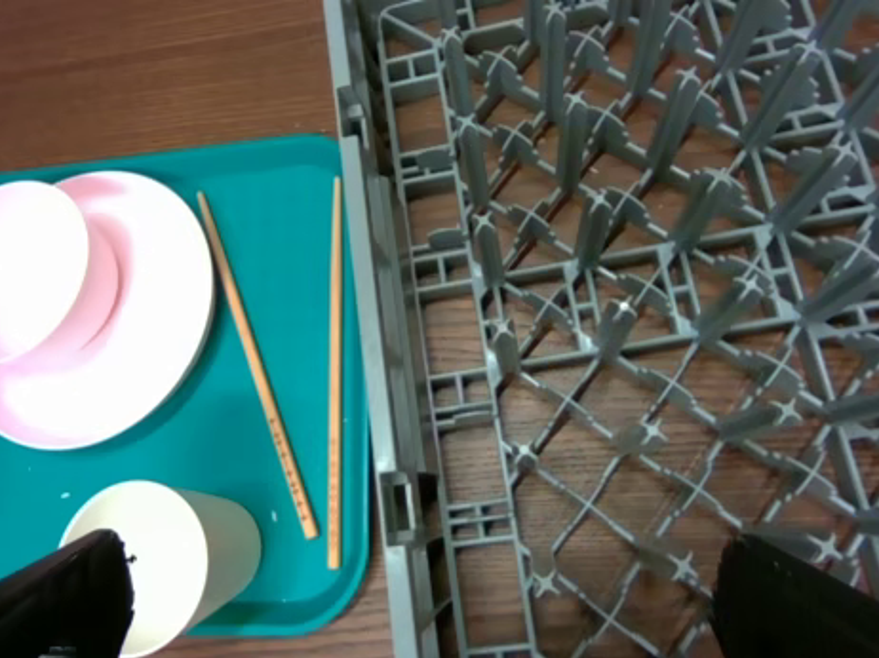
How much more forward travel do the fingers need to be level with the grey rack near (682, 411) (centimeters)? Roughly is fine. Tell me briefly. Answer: 21 centimeters in the pointing direction.
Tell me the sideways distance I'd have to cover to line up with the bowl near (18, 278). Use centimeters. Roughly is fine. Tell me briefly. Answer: Roughly 28 centimeters to the left for the bowl near (18, 278).
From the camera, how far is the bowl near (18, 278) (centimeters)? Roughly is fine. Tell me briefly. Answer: Somewhere near 42 centimeters.
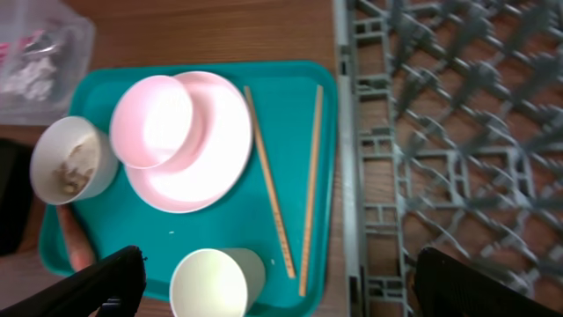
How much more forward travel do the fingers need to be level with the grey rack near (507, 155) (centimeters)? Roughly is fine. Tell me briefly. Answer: 18 centimeters in the pointing direction.
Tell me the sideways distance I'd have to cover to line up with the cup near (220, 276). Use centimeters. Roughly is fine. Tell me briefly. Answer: Roughly 6 centimeters to the left for the cup near (220, 276).
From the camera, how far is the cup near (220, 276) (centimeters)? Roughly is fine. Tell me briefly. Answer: Somewhere near 27 centimeters.
